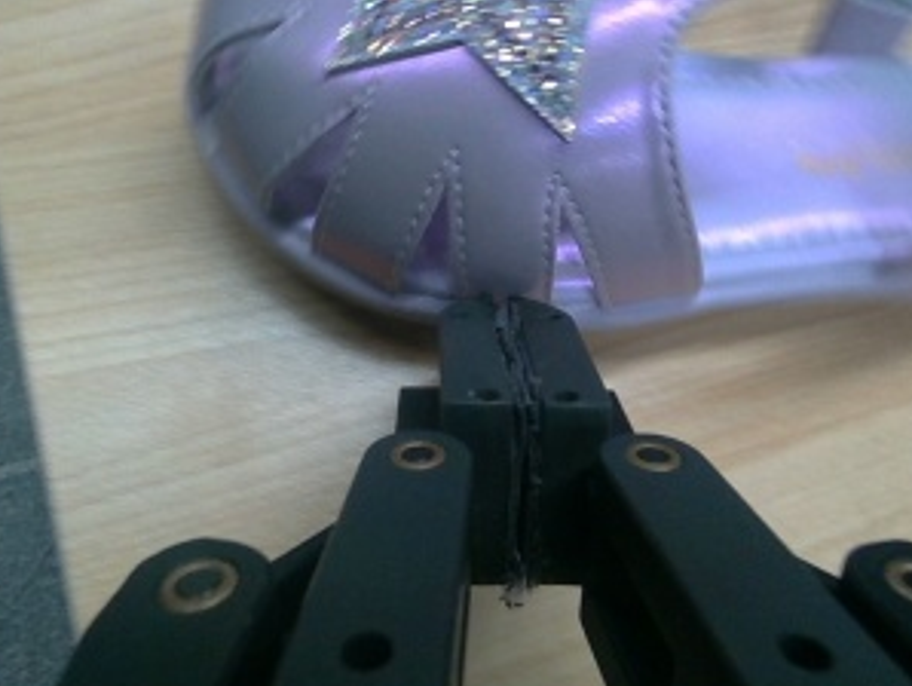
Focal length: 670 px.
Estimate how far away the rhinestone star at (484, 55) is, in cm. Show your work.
Physical size ≈ 3.6 cm
Endpoints: (341, 37), (577, 67)
Apparent size = √((577 − 341)² + (67 − 37)²) = 238 px
Depth = focal length × physical size / apparent size = 670 × 3.6 / 238 = 10.1 cm
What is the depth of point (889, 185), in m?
0.122
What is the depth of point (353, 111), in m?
0.101
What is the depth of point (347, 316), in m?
0.119
